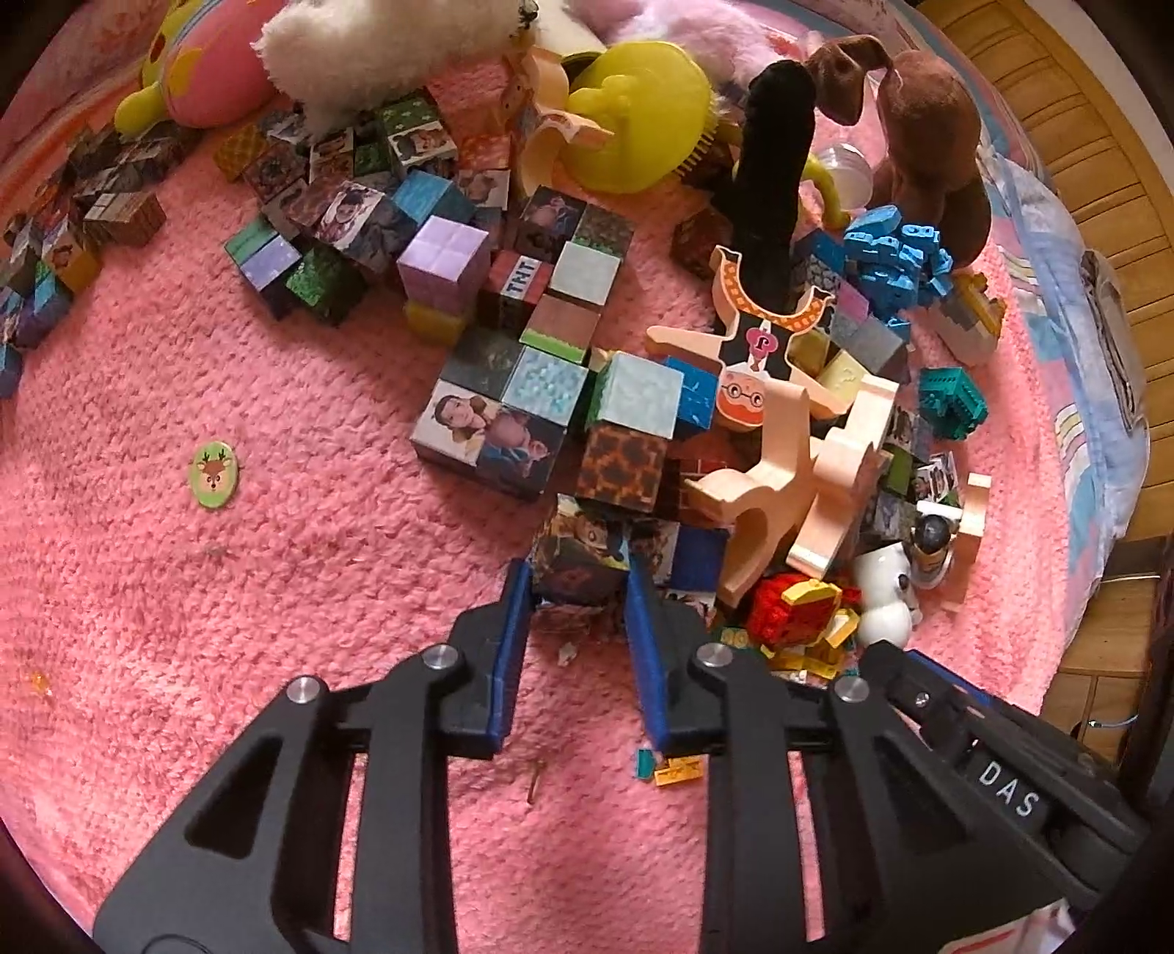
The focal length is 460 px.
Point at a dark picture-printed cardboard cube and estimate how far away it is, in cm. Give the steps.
Location: (580, 564)
Endpoints: (560, 603), (601, 511)
Size in the image = sqrt((601 - 560)^2 + (603 - 511)^2) = 101 px
Real size: about 2.7 cm
Depth = focal length * real size / size in the image = 460 * 2.7 / 101 = 12.3 cm
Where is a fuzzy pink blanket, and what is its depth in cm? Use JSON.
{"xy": [283, 564], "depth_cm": 12.2}
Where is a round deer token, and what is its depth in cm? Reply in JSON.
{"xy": [213, 468], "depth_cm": 12.1}
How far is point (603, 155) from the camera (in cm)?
15.8
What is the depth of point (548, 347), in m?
0.13
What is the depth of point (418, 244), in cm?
11.4
